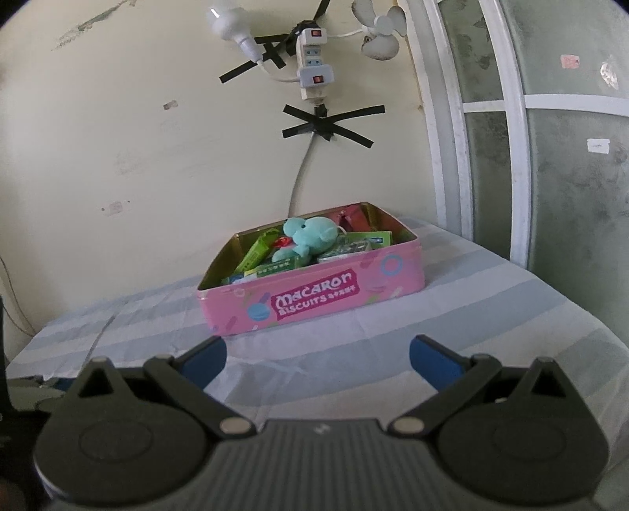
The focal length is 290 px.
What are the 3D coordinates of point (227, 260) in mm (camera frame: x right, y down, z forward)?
(-164, -13, 512)

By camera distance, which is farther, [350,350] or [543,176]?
[543,176]

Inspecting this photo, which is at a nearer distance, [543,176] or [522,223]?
[543,176]

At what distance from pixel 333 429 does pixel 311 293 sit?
0.996ft

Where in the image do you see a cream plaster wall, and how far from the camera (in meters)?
[130,130], 0.477 meters

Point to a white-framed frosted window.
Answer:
(558, 157)

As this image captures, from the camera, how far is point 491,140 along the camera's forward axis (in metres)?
0.480

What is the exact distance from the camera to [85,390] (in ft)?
0.185

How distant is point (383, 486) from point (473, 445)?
0.021 metres

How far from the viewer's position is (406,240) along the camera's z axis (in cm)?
41.1

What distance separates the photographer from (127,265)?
0.581m

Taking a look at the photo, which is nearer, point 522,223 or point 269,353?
point 269,353

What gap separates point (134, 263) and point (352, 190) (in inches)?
21.18

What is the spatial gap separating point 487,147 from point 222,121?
562 mm

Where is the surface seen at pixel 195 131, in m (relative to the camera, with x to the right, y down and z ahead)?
(-0.255, -0.284, 0.515)

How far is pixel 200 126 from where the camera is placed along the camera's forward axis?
51.5cm

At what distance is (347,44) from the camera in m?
0.502

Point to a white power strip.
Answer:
(312, 65)

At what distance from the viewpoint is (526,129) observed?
0.339m

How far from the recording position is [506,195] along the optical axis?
19.10 inches
